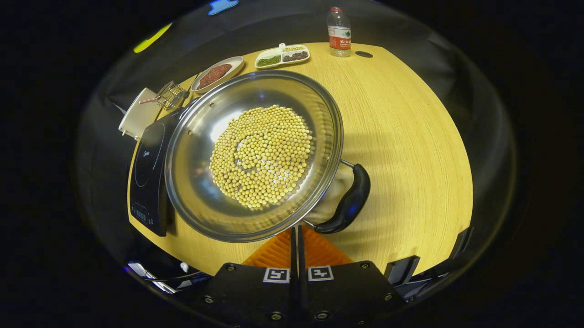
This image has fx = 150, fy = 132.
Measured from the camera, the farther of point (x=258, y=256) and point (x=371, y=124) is point (x=371, y=124).
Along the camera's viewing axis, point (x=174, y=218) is twenty-two centimetres out.
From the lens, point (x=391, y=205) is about sixteen centimetres away.
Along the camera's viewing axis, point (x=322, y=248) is ten centimetres out.
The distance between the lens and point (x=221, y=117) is twenty-two centimetres.
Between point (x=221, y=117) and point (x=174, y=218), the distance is twenty-six centimetres.
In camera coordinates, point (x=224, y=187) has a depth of nineteen centimetres.
